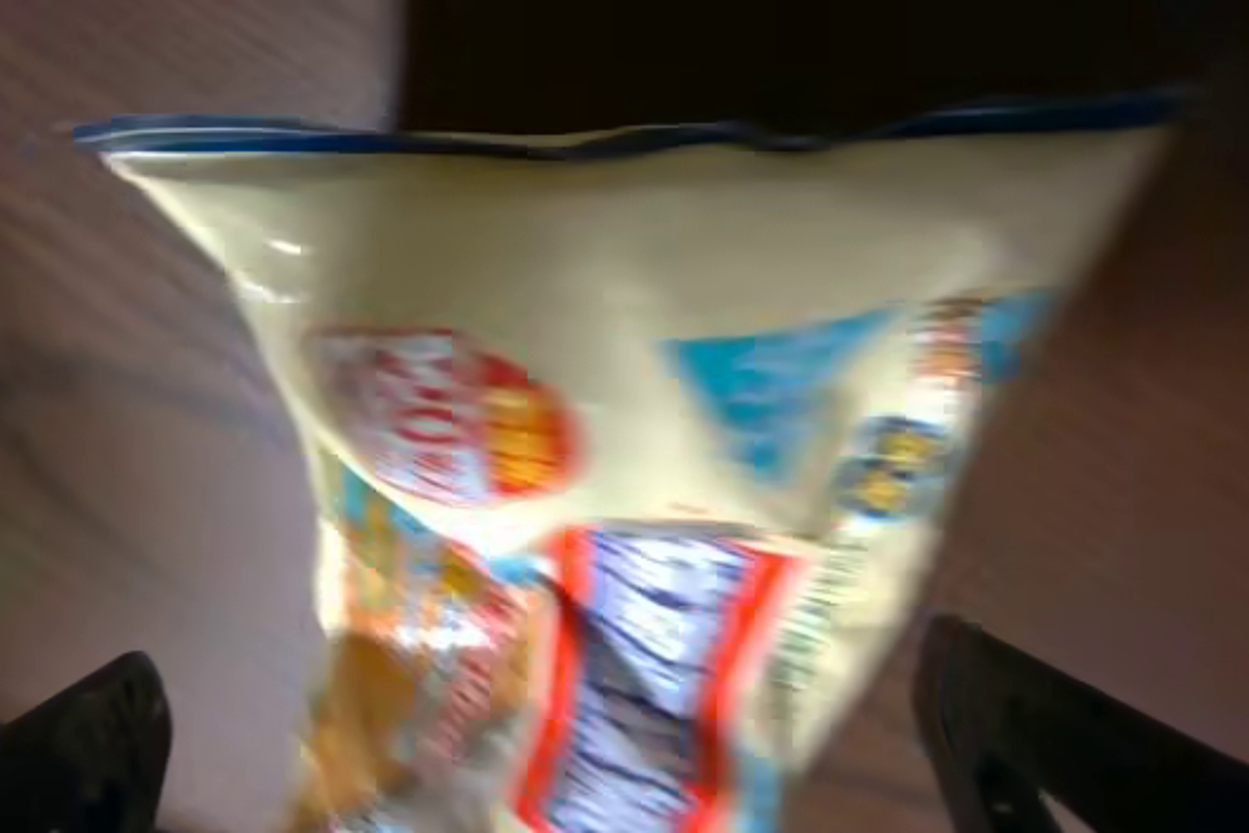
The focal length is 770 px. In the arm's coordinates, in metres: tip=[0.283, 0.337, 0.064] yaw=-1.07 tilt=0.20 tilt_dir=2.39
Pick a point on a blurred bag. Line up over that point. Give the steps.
Blurred bag: at (646, 427)
Where the gripper would land: (572, 494)
Error right in the picture ≈ 0.012 m
Error up in the picture ≈ 0.015 m
Picture right, in the arm's axes = (cos(yaw), sin(yaw)) = (cos(-1.07), sin(-1.07)) = (0.480, -0.877)
Picture up, in the arm's axes = (-sin(yaw), cos(yaw)) = (0.877, 0.480)
Move = error right × picture right + error up × picture up = 0.012 × (0.480, -0.877) + 0.015 × (0.877, 0.480) = (0.019, -0.003) m
Target = tip + move = (0.283, 0.337) + (0.019, -0.003) = (0.302, 0.334) m
Distance to move = √(0.019² + (-0.003)²) = 0.019 m
Already lined up (within 0.02 m)? 0.019 < 0.02, so yes
